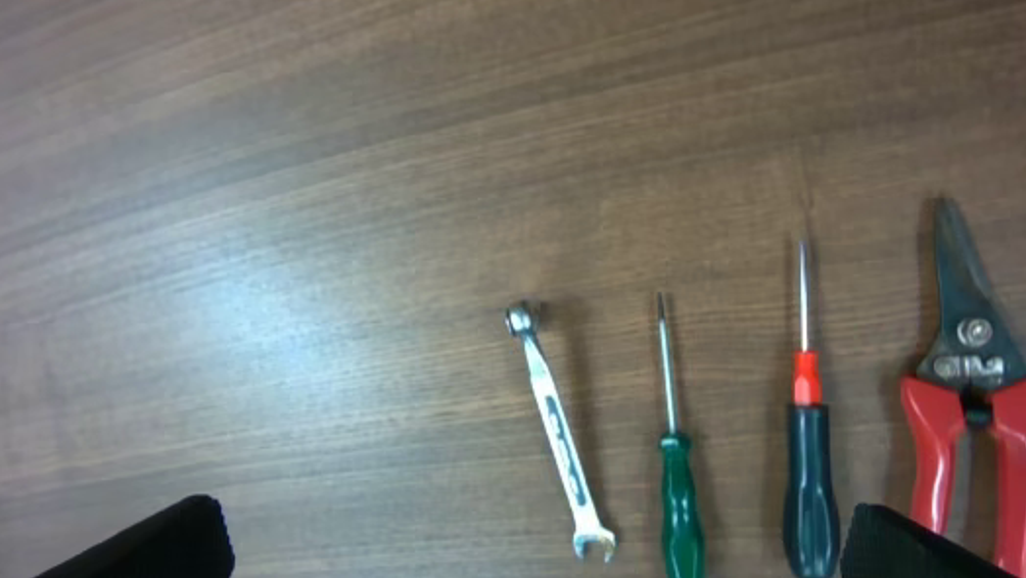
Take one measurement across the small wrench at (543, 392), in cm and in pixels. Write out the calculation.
True span ~ 11.8 cm
Endpoints: (515, 306), (594, 542)
Apparent span = sqrt((594 - 515)**2 + (542 - 306)**2) = 249 px
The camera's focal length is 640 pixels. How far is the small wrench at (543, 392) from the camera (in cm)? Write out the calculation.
Depth = focal length * true span / apparent span = 640 * 11.8 / 249 = 30.3 cm
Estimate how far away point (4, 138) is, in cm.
40.3
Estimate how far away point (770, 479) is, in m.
0.287
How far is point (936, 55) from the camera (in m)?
0.278
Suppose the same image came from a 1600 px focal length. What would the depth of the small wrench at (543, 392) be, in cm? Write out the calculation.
Depth = focal length * true span / apparent span = 1600 * 11.8 / 249 = 75.8 cm
